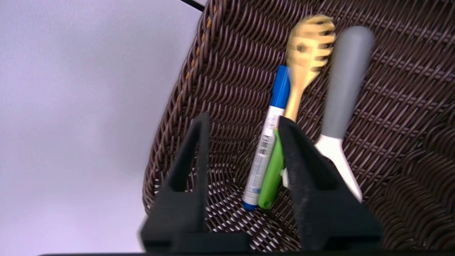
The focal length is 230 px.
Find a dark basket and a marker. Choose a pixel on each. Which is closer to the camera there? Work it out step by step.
Dark basket: at (399, 145), depth ≈ 17.4 cm
Marker: at (280, 91), depth ≈ 22.0 cm
Comparison: 17.4 < 22.0
Closer: dark basket
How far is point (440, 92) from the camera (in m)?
0.159
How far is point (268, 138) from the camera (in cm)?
22.7
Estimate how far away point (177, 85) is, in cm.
18.6
